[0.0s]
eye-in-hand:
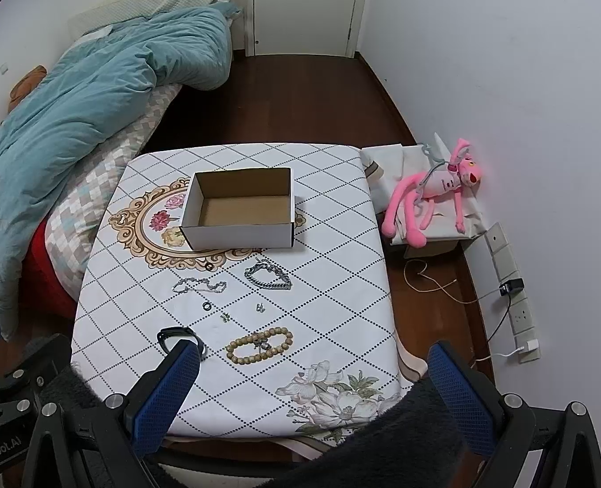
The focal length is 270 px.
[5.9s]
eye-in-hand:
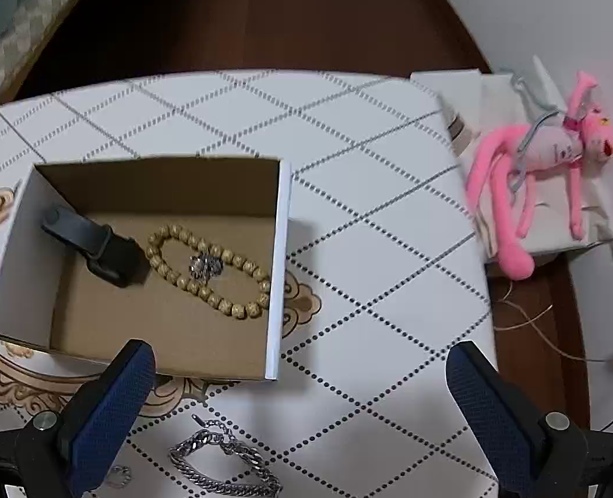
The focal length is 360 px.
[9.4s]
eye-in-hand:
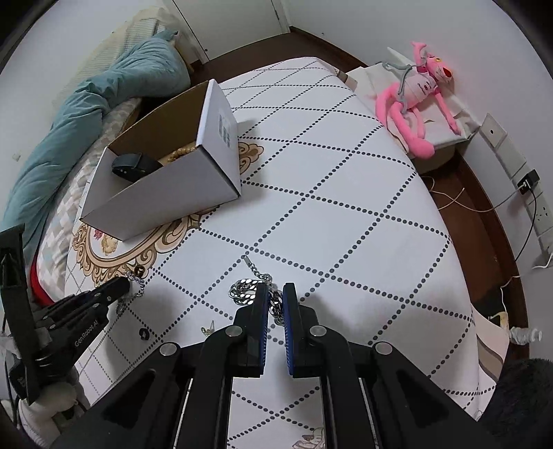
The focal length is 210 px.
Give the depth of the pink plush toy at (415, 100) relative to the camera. Roughly 0.438 m.
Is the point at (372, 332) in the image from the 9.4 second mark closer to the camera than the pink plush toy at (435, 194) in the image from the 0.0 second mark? Yes.
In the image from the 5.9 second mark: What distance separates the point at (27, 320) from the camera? Roughly 0.182 m.
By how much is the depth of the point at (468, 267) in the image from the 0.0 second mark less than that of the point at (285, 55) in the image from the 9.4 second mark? 0.282 m.
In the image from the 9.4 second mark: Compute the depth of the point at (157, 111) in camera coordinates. Roughly 0.190 m.
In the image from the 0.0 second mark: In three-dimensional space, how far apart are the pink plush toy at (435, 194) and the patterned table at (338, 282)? Roughly 0.621 m.
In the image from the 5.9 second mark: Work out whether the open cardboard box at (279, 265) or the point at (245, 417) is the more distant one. The point at (245, 417).
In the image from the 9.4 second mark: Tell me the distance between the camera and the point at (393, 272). Roughly 0.132 m.
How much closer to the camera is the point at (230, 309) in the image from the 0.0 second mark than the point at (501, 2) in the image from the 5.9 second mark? 0.327 m.
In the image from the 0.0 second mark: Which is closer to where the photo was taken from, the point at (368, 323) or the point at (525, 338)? The point at (368, 323).
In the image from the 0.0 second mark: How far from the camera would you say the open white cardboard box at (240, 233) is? Roughly 0.424 m.
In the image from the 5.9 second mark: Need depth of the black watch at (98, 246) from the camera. Roughly 0.195 m.
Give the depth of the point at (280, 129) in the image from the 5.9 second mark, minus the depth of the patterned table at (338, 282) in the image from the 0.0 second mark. -0.137 m.
